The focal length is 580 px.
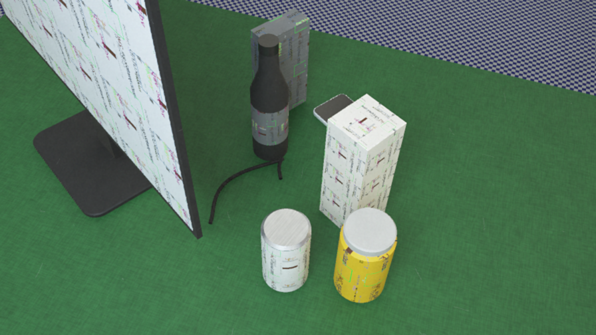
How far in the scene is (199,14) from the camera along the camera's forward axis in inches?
48.42

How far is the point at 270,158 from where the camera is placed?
979 mm

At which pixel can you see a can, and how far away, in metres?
(285,249), 0.739 metres

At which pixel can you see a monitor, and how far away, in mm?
(118,96), 702 mm

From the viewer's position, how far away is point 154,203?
3.032 ft

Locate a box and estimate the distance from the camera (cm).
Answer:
(359, 159), 75.4 cm

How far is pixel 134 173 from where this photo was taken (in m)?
0.948

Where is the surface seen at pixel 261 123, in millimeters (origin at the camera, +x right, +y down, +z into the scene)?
(-57, -69, 916)

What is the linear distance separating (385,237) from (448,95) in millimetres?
463

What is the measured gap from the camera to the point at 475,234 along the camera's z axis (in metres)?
0.902

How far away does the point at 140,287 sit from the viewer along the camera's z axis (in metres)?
0.832

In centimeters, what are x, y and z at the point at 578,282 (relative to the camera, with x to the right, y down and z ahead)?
(41.0, 16.9, 85.4)

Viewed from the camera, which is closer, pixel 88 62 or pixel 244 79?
pixel 88 62

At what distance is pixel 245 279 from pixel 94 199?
277 millimetres

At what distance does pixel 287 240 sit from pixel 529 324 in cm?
36.4

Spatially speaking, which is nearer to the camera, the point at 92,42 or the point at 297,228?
the point at 92,42

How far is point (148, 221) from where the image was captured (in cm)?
90.3

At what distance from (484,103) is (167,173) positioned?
2.109ft

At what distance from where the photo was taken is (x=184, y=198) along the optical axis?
0.702 metres

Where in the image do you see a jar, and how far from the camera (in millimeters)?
(364, 254), 723 millimeters
